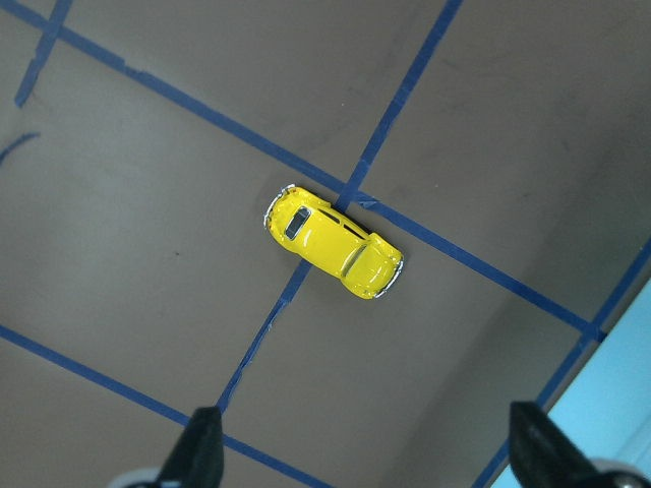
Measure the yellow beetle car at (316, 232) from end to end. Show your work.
Real size ≈ 11.4 cm
Edge pixels: (271, 202), (393, 282)
Apparent size = sqrt((393 - 271)^2 + (282 - 202)^2) = 146 px
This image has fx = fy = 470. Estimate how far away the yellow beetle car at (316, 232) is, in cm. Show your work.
Distance = focal length * real size / apparent size = 470 * 11.4 / 146 = 36.7 cm
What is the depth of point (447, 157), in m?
0.368
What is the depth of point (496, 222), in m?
0.380
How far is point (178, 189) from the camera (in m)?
0.368
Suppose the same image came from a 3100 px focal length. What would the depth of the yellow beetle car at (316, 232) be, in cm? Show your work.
Distance = focal length * real size / apparent size = 3100 * 11.4 / 146 = 242.1 cm
